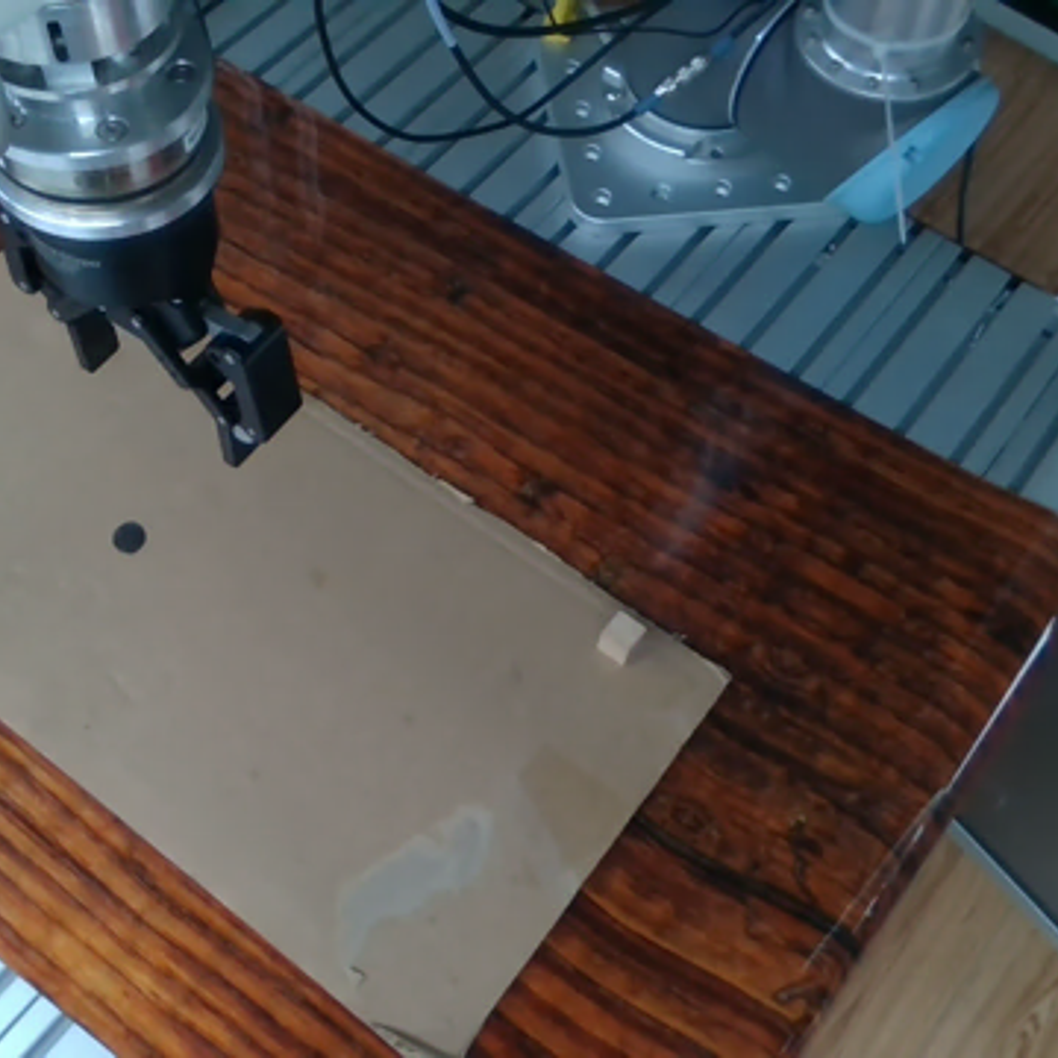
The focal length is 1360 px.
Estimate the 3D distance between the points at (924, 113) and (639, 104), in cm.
23.2
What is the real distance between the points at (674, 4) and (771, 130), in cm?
10.8
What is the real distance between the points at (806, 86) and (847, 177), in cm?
6.5
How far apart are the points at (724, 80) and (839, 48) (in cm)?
10.8
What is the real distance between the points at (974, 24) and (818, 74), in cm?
9.2
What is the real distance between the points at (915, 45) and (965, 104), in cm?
6.8
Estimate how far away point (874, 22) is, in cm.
79.3
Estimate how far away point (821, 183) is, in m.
0.91
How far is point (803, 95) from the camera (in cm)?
86.9
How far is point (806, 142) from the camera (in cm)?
89.2
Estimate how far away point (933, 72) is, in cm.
81.9
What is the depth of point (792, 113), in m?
0.89
